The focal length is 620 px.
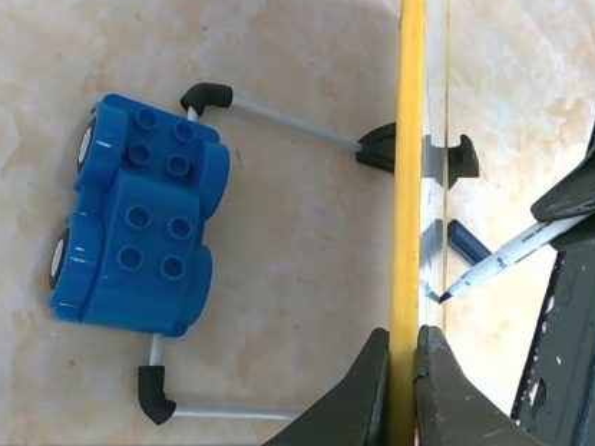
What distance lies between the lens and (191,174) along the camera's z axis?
0.28 m

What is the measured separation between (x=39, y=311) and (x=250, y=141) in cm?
12.5

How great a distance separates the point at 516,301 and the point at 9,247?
0.29 meters

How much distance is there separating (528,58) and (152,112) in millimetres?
305

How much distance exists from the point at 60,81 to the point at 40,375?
12.1 centimetres

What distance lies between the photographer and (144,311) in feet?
0.81

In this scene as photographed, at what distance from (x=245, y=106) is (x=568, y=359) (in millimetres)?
279

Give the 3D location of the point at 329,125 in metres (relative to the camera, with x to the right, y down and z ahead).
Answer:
(0.019, -0.054, 0.349)

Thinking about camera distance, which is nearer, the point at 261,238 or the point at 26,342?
the point at 26,342

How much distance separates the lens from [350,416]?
9.7cm

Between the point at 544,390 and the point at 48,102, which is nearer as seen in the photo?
the point at 48,102

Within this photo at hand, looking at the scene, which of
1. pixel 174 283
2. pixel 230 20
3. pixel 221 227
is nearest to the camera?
pixel 174 283

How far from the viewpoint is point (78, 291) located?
9.63 inches

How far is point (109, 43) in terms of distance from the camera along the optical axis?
29.7 centimetres

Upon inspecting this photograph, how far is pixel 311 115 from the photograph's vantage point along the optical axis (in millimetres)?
344

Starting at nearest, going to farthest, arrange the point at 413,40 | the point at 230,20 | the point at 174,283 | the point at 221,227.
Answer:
the point at 413,40, the point at 174,283, the point at 221,227, the point at 230,20

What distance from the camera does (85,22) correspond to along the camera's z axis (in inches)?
11.56

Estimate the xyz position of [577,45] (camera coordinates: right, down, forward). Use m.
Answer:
(0.231, -0.148, 0.490)

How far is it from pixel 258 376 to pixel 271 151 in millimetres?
113

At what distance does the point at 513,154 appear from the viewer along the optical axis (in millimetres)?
425

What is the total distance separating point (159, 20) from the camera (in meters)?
0.31

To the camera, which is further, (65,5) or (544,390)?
(544,390)

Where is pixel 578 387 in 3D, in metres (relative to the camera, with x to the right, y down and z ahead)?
(0.200, 0.117, 0.410)
